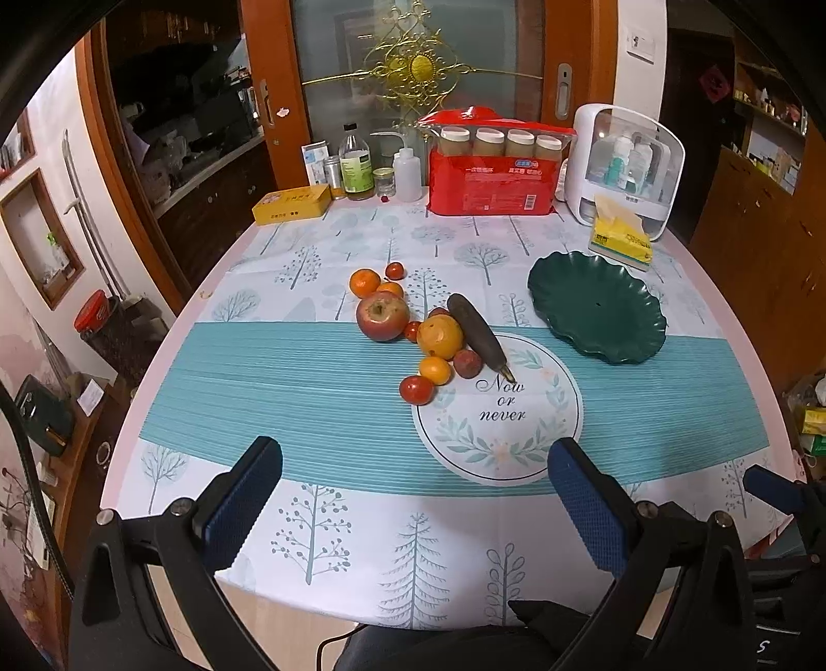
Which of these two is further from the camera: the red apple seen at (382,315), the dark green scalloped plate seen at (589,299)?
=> The dark green scalloped plate
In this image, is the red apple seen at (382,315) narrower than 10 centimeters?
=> Yes
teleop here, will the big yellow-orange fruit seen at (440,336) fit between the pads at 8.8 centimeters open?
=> Yes
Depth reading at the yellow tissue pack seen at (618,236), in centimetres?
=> 49.9 centimeters
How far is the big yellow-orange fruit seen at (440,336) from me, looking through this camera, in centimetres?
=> 36.6 centimeters
